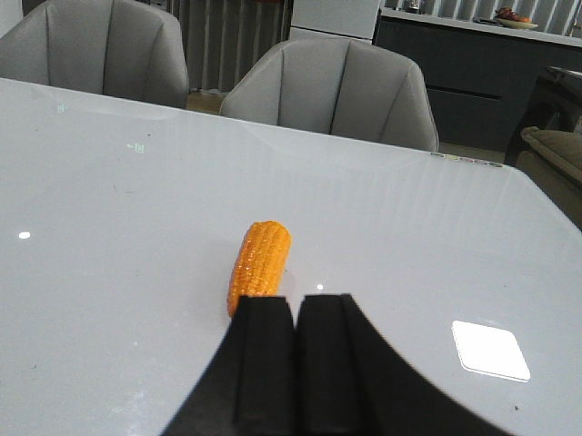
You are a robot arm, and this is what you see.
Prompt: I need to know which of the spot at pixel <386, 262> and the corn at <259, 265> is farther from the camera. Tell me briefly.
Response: Farther: the spot at pixel <386, 262>

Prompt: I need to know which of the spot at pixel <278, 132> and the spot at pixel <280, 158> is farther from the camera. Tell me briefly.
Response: Farther: the spot at pixel <278, 132>

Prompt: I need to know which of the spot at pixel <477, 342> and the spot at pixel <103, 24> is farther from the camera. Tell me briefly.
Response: Farther: the spot at pixel <103, 24>

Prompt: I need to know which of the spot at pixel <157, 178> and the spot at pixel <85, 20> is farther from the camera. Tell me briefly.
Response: Farther: the spot at pixel <85, 20>

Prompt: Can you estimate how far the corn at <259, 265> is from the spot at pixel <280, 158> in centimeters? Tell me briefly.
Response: 38.0 cm

